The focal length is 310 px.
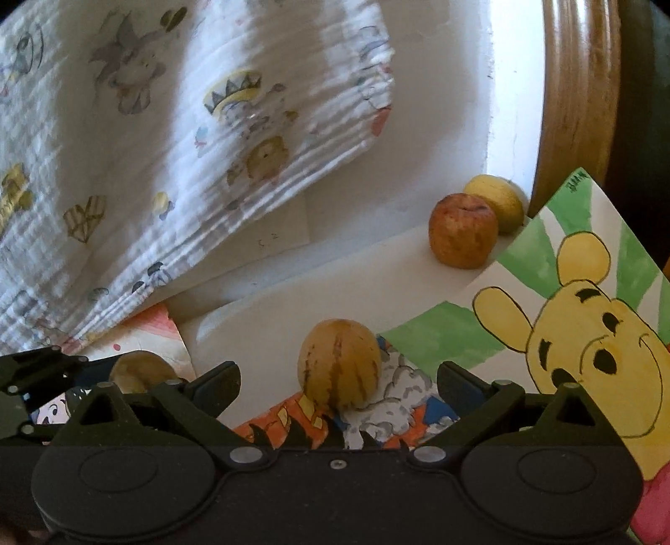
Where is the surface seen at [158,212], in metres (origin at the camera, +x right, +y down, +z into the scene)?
(-0.116, -0.050, 0.174)

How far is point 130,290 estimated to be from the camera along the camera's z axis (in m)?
0.192

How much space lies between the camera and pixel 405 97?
0.229m

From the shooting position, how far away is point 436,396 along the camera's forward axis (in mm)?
167

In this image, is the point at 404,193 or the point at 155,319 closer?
the point at 155,319

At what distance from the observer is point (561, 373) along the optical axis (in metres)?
0.174

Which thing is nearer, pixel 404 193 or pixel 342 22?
pixel 342 22

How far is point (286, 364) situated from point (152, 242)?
0.126 metres

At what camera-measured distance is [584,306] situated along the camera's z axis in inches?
7.94

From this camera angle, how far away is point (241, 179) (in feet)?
0.599

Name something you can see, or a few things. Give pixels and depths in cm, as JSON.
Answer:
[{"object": "white wall", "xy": [444, 126], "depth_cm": 26.3}, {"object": "printed white cloth", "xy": [167, 138], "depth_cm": 15.2}, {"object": "yellow fruit", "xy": [498, 201], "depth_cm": 26.2}, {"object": "wrinkled reddish apple", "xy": [463, 229], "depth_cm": 23.6}, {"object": "yellow-tan striped oval fruit", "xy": [339, 370], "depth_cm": 15.7}]

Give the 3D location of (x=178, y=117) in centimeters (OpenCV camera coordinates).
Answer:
(-9.4, -10.1, 14.7)

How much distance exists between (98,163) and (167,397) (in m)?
0.155

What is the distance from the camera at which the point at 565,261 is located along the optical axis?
222 millimetres

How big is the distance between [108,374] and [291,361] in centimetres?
13.2

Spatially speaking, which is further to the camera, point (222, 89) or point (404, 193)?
point (404, 193)

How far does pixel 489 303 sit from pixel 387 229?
0.396 feet

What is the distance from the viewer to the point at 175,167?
16.3 centimetres
